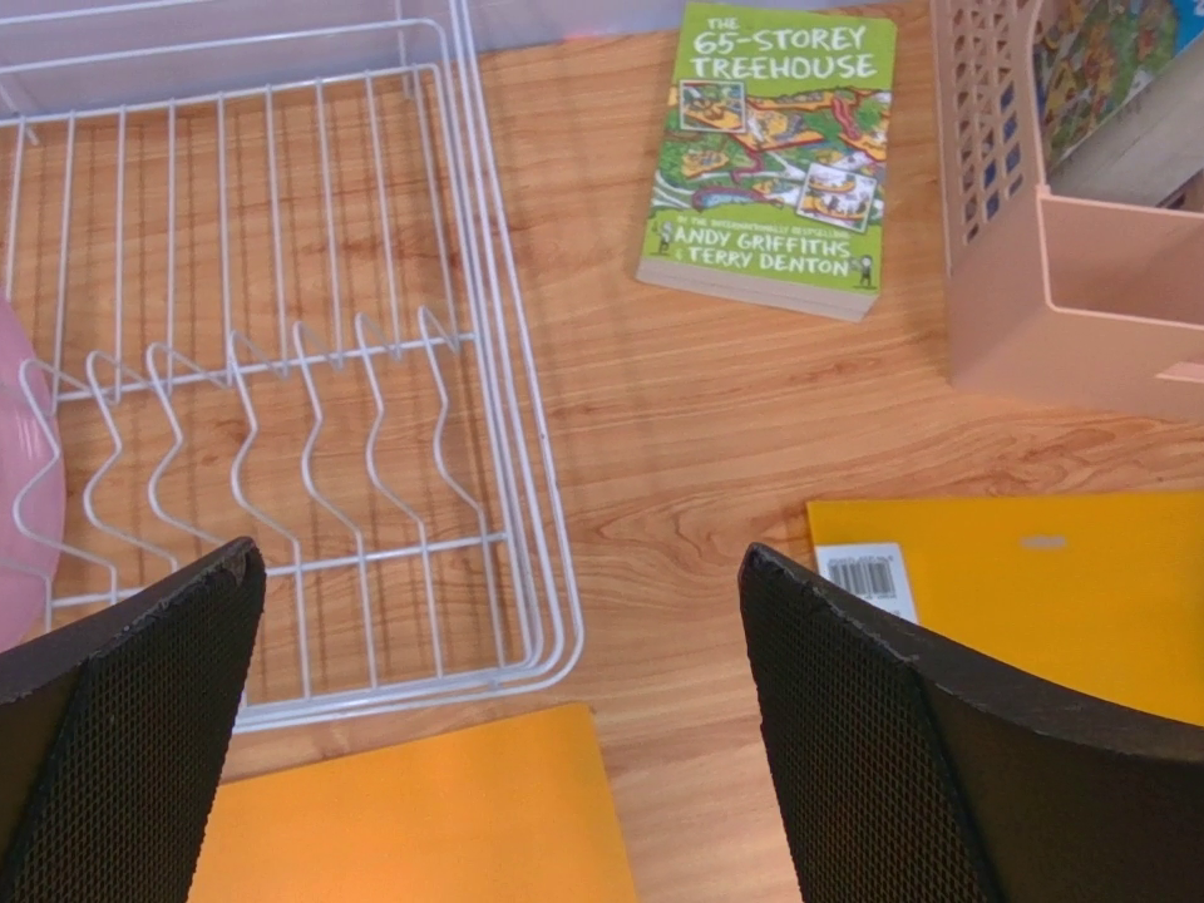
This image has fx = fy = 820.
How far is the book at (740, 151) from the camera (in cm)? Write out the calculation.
Actual size ≈ 13.0 cm
Opposite edges: (662, 140), (885, 172)
Size in pixels = sqrt((885 - 662)^2 + (172 - 140)^2) = 225 px
Distance from the camera = focal length * actual size / size in pixels = 820 * 13.0 / 225 = 47.4 cm
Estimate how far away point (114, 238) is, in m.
0.481
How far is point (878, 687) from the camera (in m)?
0.093
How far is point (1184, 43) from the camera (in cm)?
33.3
